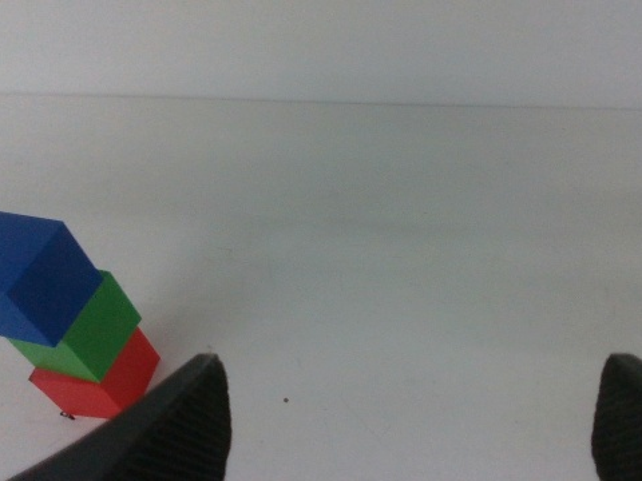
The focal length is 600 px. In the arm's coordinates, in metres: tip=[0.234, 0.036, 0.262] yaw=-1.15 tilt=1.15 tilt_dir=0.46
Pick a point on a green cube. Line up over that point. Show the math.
Green cube: at (83, 354)
Going straight down, the gripper lands: below the picture
Error right in the picture ~ -0.193 m
Error up in the picture ~ 0.141 m
Picture right, in the arm's axes = (cos(yaw), sin(yaw)) = (cos(-1.15), sin(-1.15)) = (0.408, -0.913)
Picture up, in the arm's axes = (-sin(yaw), cos(yaw)) = (0.913, 0.408)
Move = error right * picture right + error up * picture up = -0.193 * (0.408, -0.913) + 0.141 * (0.913, 0.408) = (0.050, 0.234) m
New position = tip + move = (0.234, 0.036) + (0.050, 0.234) = (0.284, 0.270) m
Length of the move = sqrt(0.050**2 + 0.234**2) = 0.239 m
Lined up before the move (within 0.02 m)? 0.239 >= 0.02, so no
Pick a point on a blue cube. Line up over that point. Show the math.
Blue cube: at (27, 279)
Going straight down, the gripper lands: below the picture
Error right in the picture ~ -0.197 m
Error up in the picture ~ 0.144 m
Picture right, in the arm's axes = (cos(yaw), sin(yaw)) = (cos(-1.15), sin(-1.15)) = (0.408, -0.913)
Picture up, in the arm's axes = (-sin(yaw), cos(yaw)) = (0.913, 0.408)
Move = error right * picture right + error up * picture up = -0.197 * (0.408, -0.913) + 0.144 * (0.913, 0.408) = (0.051, 0.239) m
New position = tip + move = (0.234, 0.036) + (0.051, 0.239) = (0.285, 0.275) m
Length of the move = sqrt(0.051**2 + 0.239**2) = 0.244 m
Lined up before the move (within 0.02 m)? 0.244 >= 0.02, so no
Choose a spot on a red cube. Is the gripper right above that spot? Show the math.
Red cube: at (83, 398)
Going straight down, the gripper lands: below the picture
Error right in the picture ~ -0.216 m
Error up in the picture ~ 0.143 m
Picture right, in the arm's axes = (cos(yaw), sin(yaw)) = (cos(-1.15), sin(-1.15)) = (0.408, -0.913)
Picture up, in the arm's axes = (-sin(yaw), cos(yaw)) = (0.913, 0.408)
Move = error right * picture right + error up * picture up = -0.216 * (0.408, -0.913) + 0.143 * (0.913, 0.408) = (0.042, 0.256) m
New position = tip + move = (0.234, 0.036) + (0.042, 0.256) = (0.276, 0.292) m
Length of the move = sqrt(0.042**2 + 0.256**2) = 0.259 m
Lined up (within 0.02 m)? 0.259 >= 0.02, so no
